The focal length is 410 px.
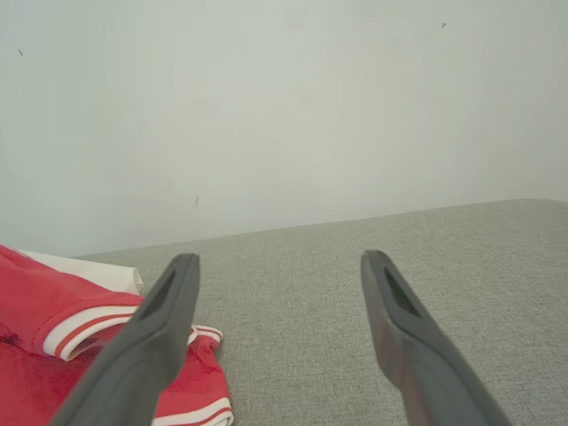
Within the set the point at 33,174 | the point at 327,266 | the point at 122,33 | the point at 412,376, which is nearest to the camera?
the point at 412,376

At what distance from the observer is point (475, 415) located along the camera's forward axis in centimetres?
6.1

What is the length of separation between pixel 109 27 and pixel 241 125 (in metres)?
0.211

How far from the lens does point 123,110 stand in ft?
1.948

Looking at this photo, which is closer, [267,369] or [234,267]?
[267,369]

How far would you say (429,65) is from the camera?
57.2 centimetres

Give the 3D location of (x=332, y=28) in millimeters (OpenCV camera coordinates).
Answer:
(65, -244, 560)

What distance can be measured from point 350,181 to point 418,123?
0.416 feet

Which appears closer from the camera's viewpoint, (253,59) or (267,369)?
(267,369)

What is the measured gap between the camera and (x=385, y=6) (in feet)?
1.805

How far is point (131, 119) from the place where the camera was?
597mm

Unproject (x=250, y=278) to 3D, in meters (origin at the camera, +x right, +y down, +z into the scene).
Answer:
(-0.030, 0.060, 0.365)

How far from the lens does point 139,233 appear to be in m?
0.652

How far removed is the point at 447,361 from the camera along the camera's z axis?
0.072 m

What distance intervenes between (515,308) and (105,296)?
0.283 m

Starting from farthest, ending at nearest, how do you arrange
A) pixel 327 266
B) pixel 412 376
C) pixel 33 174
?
pixel 33 174 > pixel 327 266 > pixel 412 376

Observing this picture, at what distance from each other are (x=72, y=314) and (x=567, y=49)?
676mm

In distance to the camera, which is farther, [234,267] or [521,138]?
[521,138]

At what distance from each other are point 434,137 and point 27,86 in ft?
1.914

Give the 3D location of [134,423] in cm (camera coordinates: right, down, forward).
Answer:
(-2.6, 3.7, 6.7)

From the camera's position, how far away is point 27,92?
1.925 ft

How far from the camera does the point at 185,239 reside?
655mm

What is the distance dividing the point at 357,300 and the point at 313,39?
0.392m
